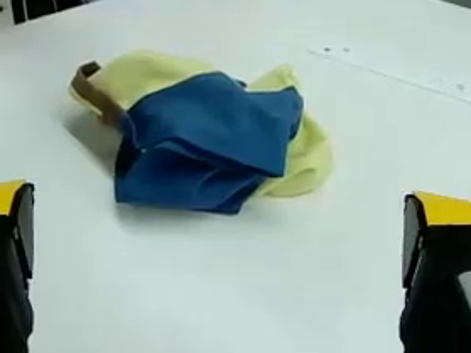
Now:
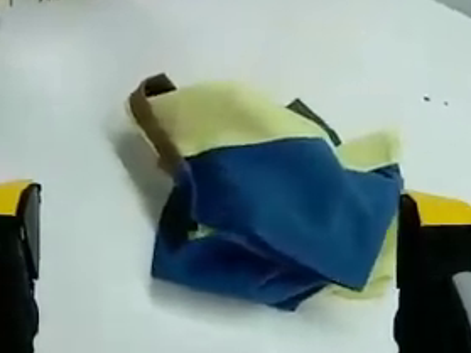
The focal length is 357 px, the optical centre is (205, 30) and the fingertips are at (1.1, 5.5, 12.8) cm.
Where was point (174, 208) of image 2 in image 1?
[123, 151]
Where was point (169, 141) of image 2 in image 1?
[110, 101]
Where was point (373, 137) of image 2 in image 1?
[270, 74]
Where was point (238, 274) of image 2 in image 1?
[181, 179]
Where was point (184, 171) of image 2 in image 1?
[126, 119]
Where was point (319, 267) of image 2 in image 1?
[242, 159]
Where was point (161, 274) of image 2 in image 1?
[123, 199]
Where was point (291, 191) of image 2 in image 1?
[206, 108]
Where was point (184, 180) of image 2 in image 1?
[126, 126]
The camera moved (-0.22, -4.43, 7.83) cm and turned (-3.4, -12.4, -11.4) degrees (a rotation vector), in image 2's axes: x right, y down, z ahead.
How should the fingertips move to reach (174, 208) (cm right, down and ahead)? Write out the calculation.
Match in image 1: (123, 151)
Lens distortion: too large to triangulate
Depth ≈ 23.3 cm
Right of the camera ≈ -2.2 cm
Down from the camera ≈ 12.8 cm
From the fingertips = (right, down, depth) − fingertips = (-2.2, 12.8, 23.3) − (1.1, 5.5, 12.8) = (-3.3, 7.3, 10.5) cm
Between the fingers? no
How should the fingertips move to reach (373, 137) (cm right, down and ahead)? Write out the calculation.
Match in image 1: (270, 74)
Lens distortion: too large to triangulate
Depth ≈ 25.7 cm
Right of the camera ≈ 13.7 cm
Down from the camera ≈ 8.7 cm
From the fingertips = (right, down, depth) − fingertips = (13.7, 8.7, 25.7) − (1.1, 5.5, 12.8) = (12.6, 3.2, 12.9) cm
Between the fingers? no
